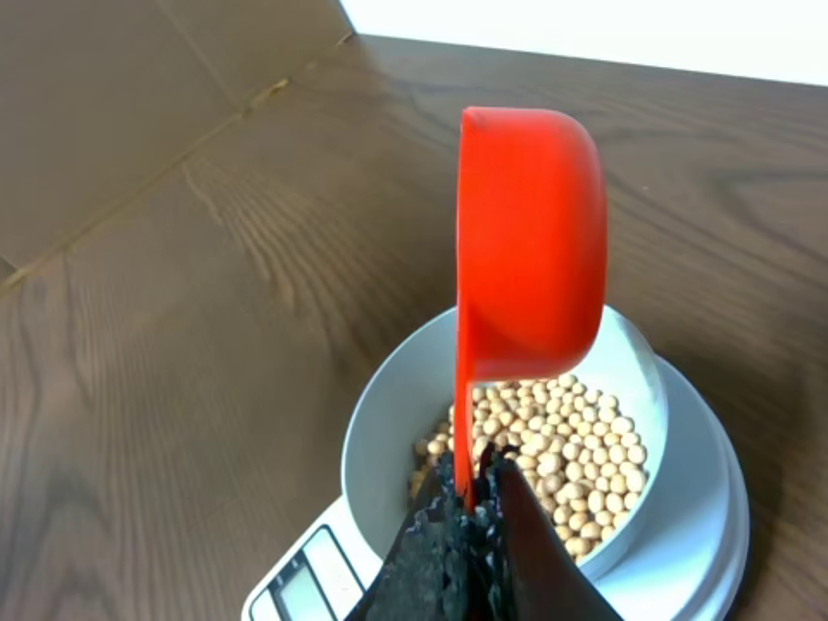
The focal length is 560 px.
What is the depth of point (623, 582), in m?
0.188
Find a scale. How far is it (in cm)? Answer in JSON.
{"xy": [675, 578], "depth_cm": 18.3}
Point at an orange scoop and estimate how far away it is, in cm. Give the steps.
Location: (533, 204)
Endpoints: (457, 306), (601, 308)
Span in pixels = √((601 − 457)² + (308 − 306)²) = 144 px
Real span ≈ 2.7 cm
Distance from the camera = focal length × real span ÷ span in pixels = 560 × 2.7 ÷ 144 = 10.5 cm
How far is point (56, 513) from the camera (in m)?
0.402
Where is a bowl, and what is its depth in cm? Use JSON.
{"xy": [406, 397], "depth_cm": 23.8}
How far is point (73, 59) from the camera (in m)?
0.705
